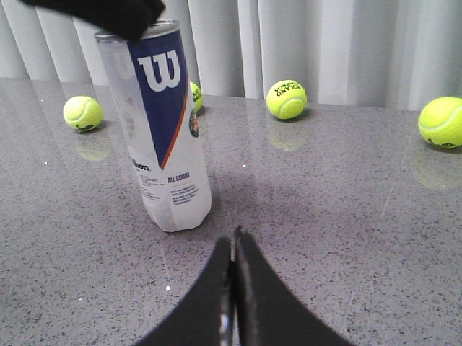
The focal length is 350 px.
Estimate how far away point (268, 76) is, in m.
0.71
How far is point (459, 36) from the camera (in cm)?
53.1
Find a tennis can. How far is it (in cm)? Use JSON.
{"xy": [146, 72], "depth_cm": 29.3}
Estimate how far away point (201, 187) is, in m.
0.37
